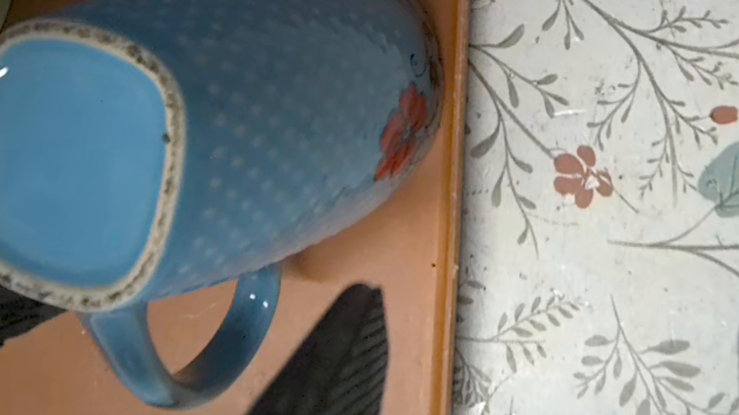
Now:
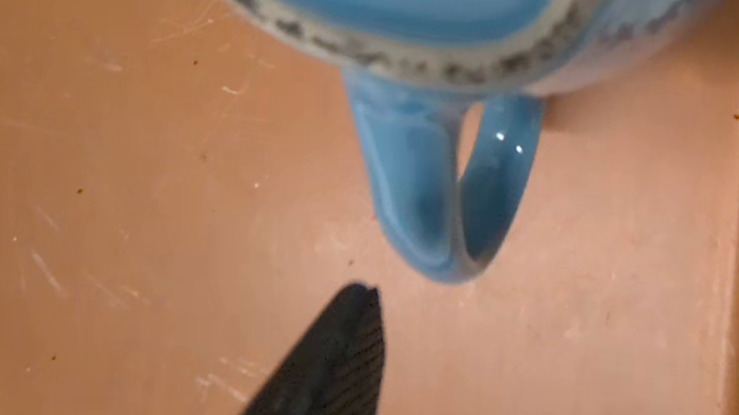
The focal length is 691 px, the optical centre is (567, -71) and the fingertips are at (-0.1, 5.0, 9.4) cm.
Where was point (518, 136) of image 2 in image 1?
[262, 292]
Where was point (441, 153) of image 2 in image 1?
[133, 328]
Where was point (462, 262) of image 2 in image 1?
[186, 396]
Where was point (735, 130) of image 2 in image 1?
[431, 275]
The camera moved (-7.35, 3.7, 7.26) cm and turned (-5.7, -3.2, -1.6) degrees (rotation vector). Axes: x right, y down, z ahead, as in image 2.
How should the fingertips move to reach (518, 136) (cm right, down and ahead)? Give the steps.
In image 1: (262, 292)
Lens distortion: small
With the camera's turn undone = (262, 292) rotated by (5.7, 3.2, 1.6) degrees = (311, 194)
Parallax in x = 311 − 518 = -207 px
Pixels from centre = 311 − 567 = -256 px
Depth = (focal length × move right − pixels from centre × move ahead) ÷ parallax = (691 × (-7.35) − (-256) × 7.26) ÷ (-207) = (-5078.85 − (-1858.56)) ÷ (-207) = -3220.29 ÷ (-207) = 15.6 cm
Right of the camera ≈ -1.1 cm
Down from the camera ≈ 4.4 cm
From the fingertips = (right, down, depth) − fingertips = (-1.1, 4.4, 15.6) − (-0.1, 5.0, 9.4) = (-1.0, -0.6, 6.2) cm
Between the fingers? no
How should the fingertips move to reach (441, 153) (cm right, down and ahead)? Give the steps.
In image 1: (133, 328)
Lens distortion: small
With the camera's turn undone = (133, 328) rotated by (5.7, 3.2, 1.6) degrees = (195, 220)
Parallax in x = 195 − 441 = -246 px
Pixels from centre = 195 − 567 = -372 px
Depth = (focal length × move right − pixels from centre × move ahead) ÷ parallax = (691 × (-7.35) − (-372) × 7.26) ÷ (-246) = (-5078.85 − (-2700.72)) ÷ (-246) = -2378.13 ÷ (-246) = 9.7 cm
Right of the camera ≈ -1.8 cm
Down from the camera ≈ 2.9 cm
From the fingertips = (right, down, depth) − fingertips = (-1.8, 2.9, 9.7) − (-0.1, 5.0, 9.4) = (-1.7, -2.1, 0.3) cm
Between the fingers? maybe
